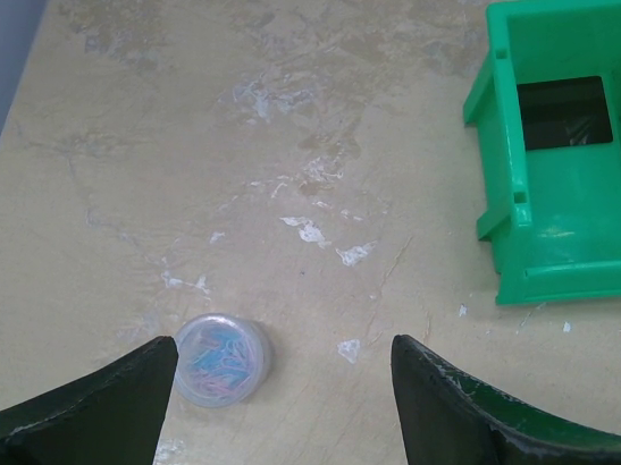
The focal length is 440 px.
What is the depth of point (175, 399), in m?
0.33
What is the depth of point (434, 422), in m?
0.10
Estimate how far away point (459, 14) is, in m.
0.35
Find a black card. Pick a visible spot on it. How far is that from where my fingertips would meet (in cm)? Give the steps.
Where the fingertips would meet: at (282, 345), depth ≈ 14.8 cm
Black card: at (563, 110), depth ≈ 32.5 cm
Ahead = object depth - fingertip depth = 32.5 - 14.8 = 17.7 cm
Right of the fingertips ≈ 19.9 cm
Down from the fingertips ≈ -14.5 cm
Distance = √(ahead² + right² + down²) = √(17.7² + 19.9² + (-14.5)²) = 30.3 cm
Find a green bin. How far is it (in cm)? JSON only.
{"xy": [573, 212], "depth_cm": 31.4}
